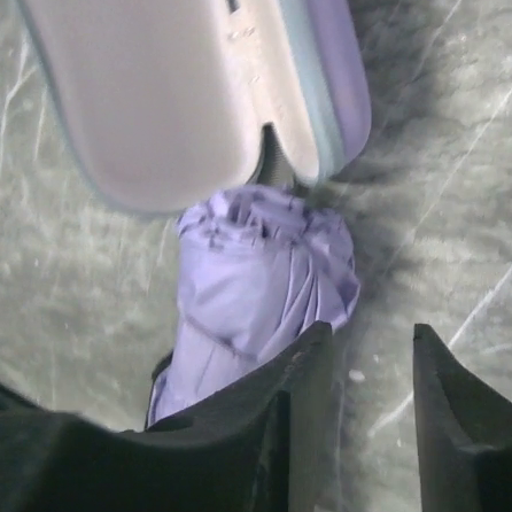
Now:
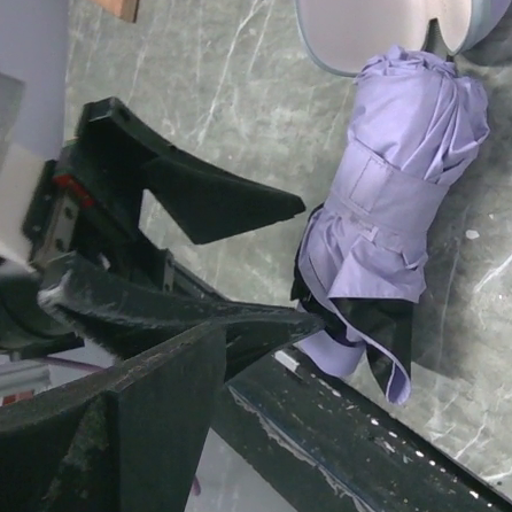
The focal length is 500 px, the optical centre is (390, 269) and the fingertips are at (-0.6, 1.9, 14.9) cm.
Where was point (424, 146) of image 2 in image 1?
[282, 329]
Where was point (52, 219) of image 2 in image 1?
out of view
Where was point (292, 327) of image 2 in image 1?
out of view
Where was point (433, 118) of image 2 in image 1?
[288, 299]
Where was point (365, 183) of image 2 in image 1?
[214, 375]
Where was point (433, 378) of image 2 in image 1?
out of view
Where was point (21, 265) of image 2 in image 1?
out of view
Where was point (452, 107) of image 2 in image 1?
[311, 280]
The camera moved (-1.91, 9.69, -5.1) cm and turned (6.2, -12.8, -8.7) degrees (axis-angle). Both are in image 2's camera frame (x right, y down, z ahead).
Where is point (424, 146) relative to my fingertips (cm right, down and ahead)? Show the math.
Match in image 1: (282, 329)
Lens distortion: small
Corrected for the turn = (282, 329) rotated by (-6.2, 12.8, 8.7) degrees = (382, 374)
Shift in y = 374 - 146 = 228 px
Pixels from centre = 374 - 269 = 105 px
Depth = (focal length * move down - pixels from centre * move ahead) / shift = (500 * 9.69 - 105 * (-5.1)) / 228 = (4845 - (-535.5)) / 228 = 5380.5 / 228 = 23.6 cm
Right of the camera = (x - centre x) * depth / focal length = (424 - 390) * 23.6 / 500 = 1.6 cm
Down from the camera = (y - centre y) * depth / focal length = (146 - 269) * 23.6 / 500 = -5.8 cm
Offset = (right, down, depth) - fingertips = (1.6, -5.8, 23.6) - (-0.6, 1.9, 14.9) = (2.2, -7.7, 8.7) cm
Is that point where the fingertips would close? no
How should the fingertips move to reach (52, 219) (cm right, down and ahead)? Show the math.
Match in image 1: out of view, so can't triangulate
Estimated depth: about 21.4 cm
Right of the camera: about -14.7 cm
Down from the camera: about -2.2 cm
Offset = (right, down, depth) - fingertips = (-14.7, -2.2, 21.4) - (-0.6, 1.9, 14.9) = (-14.1, -4.1, 6.5) cm
Is that point where the fingertips would close? no
